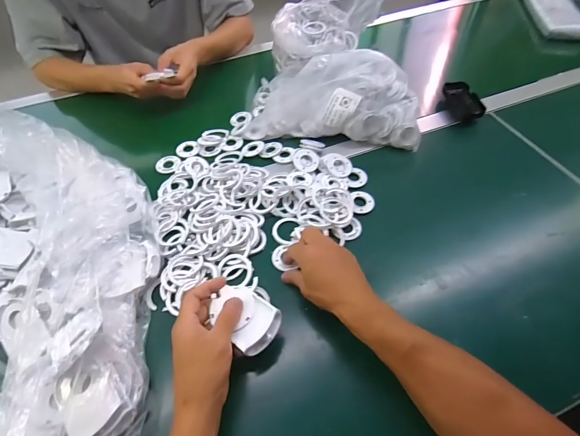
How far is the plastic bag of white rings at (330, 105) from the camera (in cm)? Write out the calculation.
Opposite edges: (246, 126), (420, 139)
Real size ≈ 33.2 cm
Apparent size = √((420 - 246)² + (139 - 126)²) = 174 px
Focal length ≈ 330 px
Depth = focal length × real size / apparent size = 330 × 33.2 / 174 = 63.0 cm
